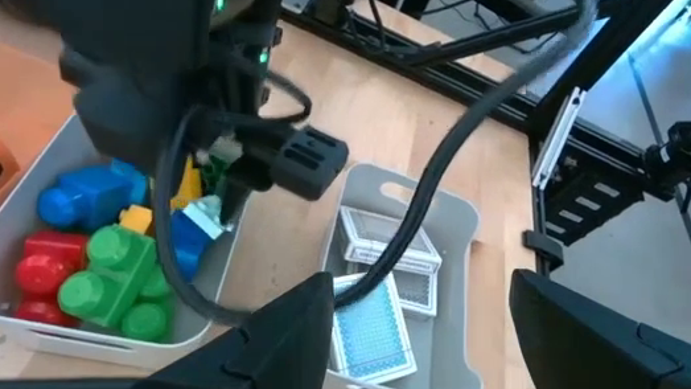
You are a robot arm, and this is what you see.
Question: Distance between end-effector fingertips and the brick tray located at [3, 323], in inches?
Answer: 9.9 in.

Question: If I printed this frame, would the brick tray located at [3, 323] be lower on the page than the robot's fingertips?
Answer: Yes.

